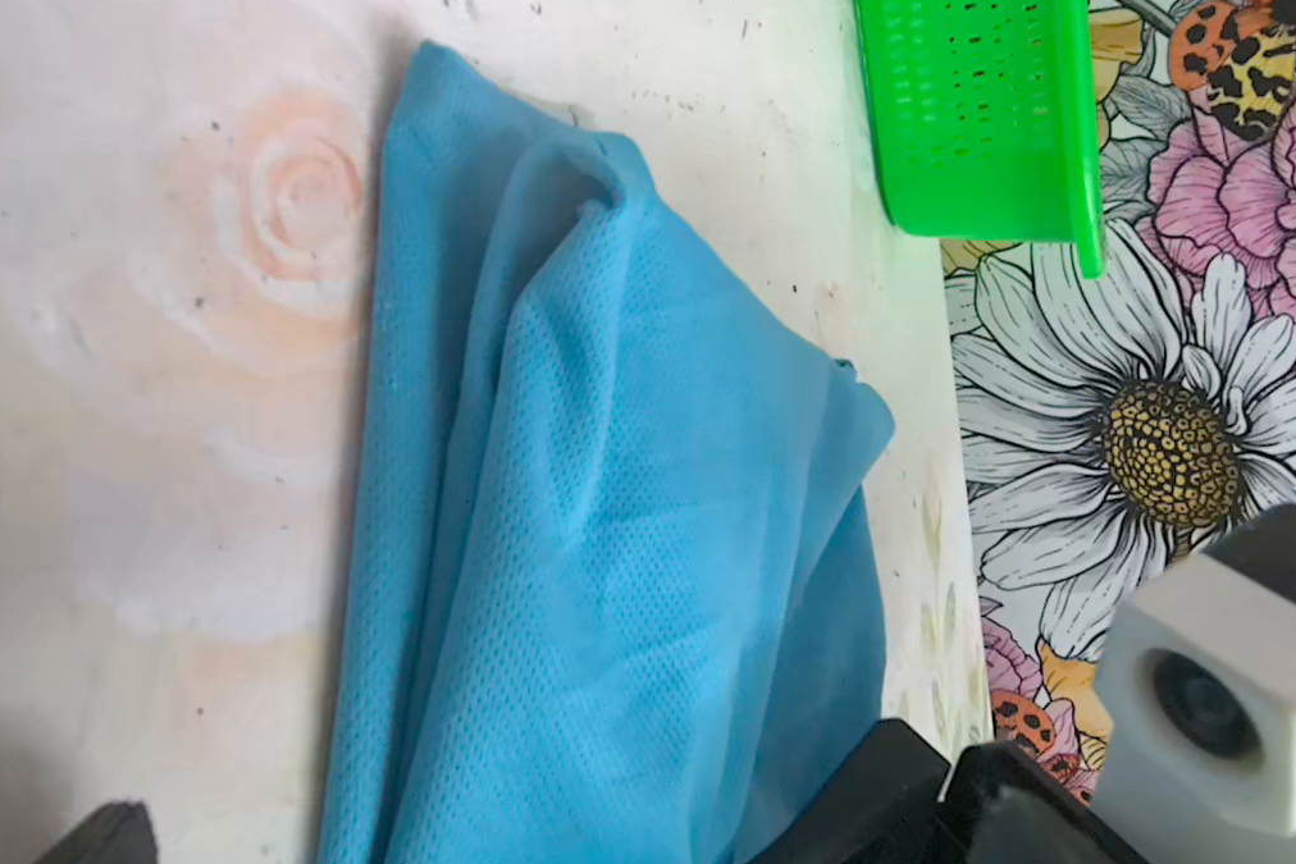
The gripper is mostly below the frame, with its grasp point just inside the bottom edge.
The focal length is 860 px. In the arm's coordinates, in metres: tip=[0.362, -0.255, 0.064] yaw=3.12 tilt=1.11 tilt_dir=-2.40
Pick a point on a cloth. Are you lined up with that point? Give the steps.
Cloth: pixel (616, 624)
Where the gripper would land if lowered vertically: (265, 795)
Gap right in the picture ≈ 0.060 m
Gap up in the picture ≈ 0.019 m
Picture right, in the arm's axes = (cos(yaw), sin(yaw)) = (cos(3.12), sin(3.12)) = (-1.000, 0.022)
Picture up, in the arm's axes = (-sin(yaw), cos(yaw)) = (-0.022, -1.000)
Move = gap right × picture right + gap up × picture up = 0.060 × (-1.000, 0.022) + 0.019 × (-0.022, -1.000) = (-0.060, -0.018) m
Goal = tip + move = (0.362, -0.255) + (-0.060, -0.018) = (0.302, -0.273) m
Length of the move = √((-0.060)² + (-0.018)²) = 0.063 m
Lined up (within 0.02 m)? 0.063 ≥ 0.02, so no
